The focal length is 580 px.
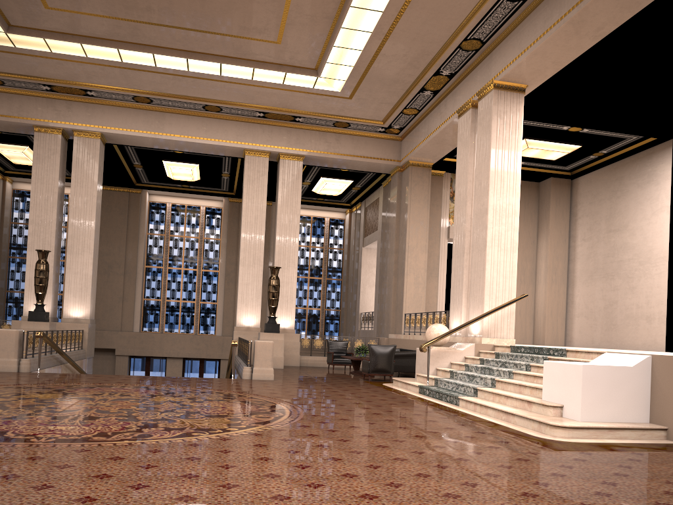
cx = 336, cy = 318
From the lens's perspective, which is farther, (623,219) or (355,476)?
(623,219)

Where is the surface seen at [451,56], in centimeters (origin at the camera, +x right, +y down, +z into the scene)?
(252, -576, 1271)

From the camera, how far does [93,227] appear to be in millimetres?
16299

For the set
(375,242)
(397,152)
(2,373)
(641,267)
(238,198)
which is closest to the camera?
(2,373)

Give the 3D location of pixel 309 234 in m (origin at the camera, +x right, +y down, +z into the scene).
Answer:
(-1.18, -3.66, 25.04)

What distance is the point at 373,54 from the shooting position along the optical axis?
1296 cm

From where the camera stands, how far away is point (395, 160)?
1799 cm

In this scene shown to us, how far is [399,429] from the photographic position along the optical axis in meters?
6.44

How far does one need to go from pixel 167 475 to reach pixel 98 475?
1.48 ft

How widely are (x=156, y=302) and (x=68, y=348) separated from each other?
9482mm

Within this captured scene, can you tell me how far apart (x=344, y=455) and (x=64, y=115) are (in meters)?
15.1

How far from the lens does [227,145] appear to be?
666 inches

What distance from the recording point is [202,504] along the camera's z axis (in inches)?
133

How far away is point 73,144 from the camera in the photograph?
1622 centimetres

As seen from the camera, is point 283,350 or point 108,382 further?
point 283,350

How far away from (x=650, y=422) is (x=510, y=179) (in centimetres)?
648

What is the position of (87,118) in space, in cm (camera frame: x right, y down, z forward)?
(-694, -558, 1615)

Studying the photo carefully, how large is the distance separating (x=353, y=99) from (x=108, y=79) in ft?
21.0

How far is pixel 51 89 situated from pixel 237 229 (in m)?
9.28

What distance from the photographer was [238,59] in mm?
13791

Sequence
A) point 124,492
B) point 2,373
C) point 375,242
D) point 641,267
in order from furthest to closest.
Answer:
point 375,242, point 641,267, point 2,373, point 124,492

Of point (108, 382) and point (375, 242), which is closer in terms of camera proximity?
point (108, 382)

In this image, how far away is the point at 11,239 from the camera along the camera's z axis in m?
22.6
